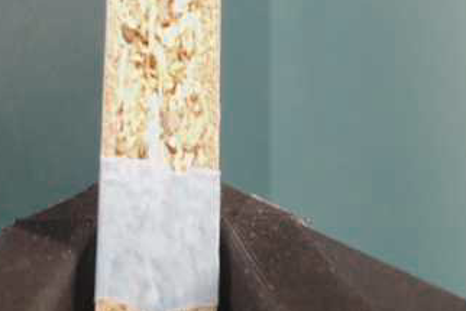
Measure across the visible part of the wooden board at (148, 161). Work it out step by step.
Real span: about 1.5 cm
Endpoints: (100, 161), (219, 161)
Apparent span = 219 - 100 = 119 px
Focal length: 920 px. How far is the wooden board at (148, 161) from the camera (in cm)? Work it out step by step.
Depth = focal length * real span / apparent span = 920 * 1.5 / 119 = 11.6 cm
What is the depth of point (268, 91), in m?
0.188
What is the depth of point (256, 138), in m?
0.186
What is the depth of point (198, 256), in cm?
11.6
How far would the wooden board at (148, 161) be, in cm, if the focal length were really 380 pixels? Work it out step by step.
Depth = focal length * real span / apparent span = 380 * 1.5 / 119 = 4.8 cm
